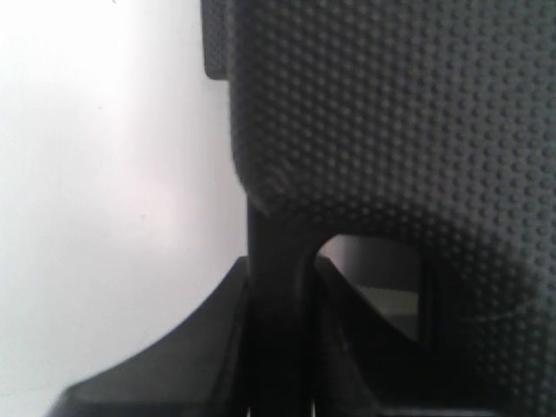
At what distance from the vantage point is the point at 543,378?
2.74 inches

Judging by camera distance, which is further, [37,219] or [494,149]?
[37,219]

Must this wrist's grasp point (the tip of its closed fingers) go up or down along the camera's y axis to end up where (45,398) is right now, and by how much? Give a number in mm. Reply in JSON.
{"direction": "down", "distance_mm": 44}

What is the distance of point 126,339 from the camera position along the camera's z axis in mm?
150

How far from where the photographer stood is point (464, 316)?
7.2 centimetres

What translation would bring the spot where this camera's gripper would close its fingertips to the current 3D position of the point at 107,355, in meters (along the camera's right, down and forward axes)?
(-0.062, 0.025, 0.033)

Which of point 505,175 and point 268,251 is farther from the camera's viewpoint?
point 268,251

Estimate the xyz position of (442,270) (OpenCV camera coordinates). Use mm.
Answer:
(27, 13, 70)

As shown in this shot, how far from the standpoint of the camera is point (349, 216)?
0.226ft

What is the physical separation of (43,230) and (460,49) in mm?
143

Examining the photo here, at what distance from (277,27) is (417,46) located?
0.068ft

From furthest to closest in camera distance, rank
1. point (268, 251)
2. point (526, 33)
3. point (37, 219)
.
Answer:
point (37, 219) > point (268, 251) > point (526, 33)

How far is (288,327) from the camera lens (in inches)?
3.59

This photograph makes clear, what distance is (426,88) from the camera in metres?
0.063

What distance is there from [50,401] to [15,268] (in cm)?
5.2

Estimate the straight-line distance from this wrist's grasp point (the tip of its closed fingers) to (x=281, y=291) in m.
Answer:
0.033

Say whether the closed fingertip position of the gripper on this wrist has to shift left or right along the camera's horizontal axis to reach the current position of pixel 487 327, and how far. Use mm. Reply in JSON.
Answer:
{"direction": "right", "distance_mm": 33}

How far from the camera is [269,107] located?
6.7 centimetres

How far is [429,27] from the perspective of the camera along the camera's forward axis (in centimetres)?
6.0

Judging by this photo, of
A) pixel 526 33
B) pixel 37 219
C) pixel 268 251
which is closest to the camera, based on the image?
pixel 526 33

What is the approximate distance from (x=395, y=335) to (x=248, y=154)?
4.2 centimetres

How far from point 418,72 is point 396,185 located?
1.7 centimetres

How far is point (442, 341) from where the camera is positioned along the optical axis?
7.5 cm

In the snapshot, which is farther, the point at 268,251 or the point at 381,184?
the point at 268,251

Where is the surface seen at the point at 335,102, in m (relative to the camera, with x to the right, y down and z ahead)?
(0.009, -0.013, 0.065)

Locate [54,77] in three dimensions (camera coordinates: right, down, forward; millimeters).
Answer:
(-72, -37, 139)
